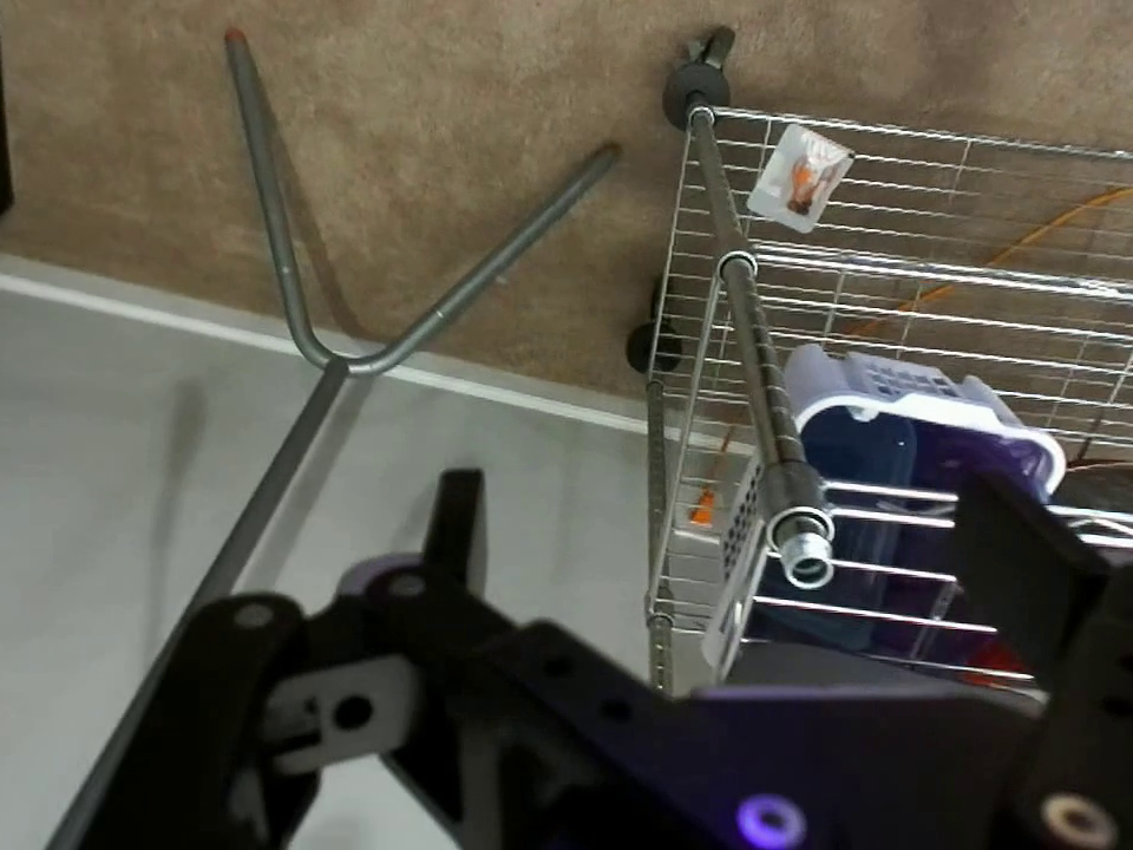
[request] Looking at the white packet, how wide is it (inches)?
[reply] 3.5 inches
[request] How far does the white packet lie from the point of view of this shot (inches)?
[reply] 42.7 inches
